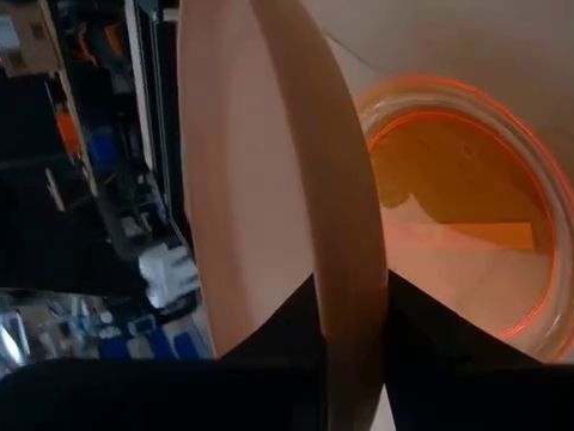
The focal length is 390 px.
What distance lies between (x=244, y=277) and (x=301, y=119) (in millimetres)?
161

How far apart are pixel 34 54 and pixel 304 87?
2.661 metres

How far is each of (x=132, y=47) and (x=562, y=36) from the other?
56.0 cm

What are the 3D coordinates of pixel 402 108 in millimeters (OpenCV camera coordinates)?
(59, -55, 194)

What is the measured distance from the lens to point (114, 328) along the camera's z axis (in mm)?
3039

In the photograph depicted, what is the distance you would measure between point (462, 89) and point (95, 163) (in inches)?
123.01

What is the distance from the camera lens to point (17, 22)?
2111mm

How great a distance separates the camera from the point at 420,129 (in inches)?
7.39

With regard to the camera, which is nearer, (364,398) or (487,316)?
(364,398)

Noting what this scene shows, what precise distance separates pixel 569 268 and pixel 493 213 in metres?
0.037

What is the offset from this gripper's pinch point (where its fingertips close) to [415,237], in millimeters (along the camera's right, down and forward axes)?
(51, -8, 103)

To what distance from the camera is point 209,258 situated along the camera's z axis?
0.235 m

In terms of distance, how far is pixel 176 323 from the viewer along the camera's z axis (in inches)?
151.24

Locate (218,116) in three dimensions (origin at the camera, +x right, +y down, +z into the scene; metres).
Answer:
(-0.035, -0.051, 0.204)

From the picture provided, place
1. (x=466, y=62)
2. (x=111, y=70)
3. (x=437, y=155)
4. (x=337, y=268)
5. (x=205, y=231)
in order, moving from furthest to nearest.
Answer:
1. (x=111, y=70)
2. (x=205, y=231)
3. (x=437, y=155)
4. (x=466, y=62)
5. (x=337, y=268)

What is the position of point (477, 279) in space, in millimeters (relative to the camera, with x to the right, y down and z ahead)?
(94, 32, 182)

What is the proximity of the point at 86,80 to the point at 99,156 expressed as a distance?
530 mm

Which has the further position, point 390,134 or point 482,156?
point 390,134

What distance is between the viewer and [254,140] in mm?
183

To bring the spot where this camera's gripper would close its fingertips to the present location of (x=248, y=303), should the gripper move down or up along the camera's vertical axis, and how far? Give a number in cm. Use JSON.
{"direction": "down", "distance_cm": 2.9}

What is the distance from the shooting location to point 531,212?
15.0 cm

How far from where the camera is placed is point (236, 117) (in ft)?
0.628

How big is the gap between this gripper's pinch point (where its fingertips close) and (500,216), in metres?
0.094

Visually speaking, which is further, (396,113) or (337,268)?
(396,113)

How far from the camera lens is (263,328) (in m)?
0.068

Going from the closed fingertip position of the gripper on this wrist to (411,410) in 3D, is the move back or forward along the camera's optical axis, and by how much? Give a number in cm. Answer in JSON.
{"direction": "back", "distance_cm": 3.6}

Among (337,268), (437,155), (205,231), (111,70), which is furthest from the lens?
(111,70)
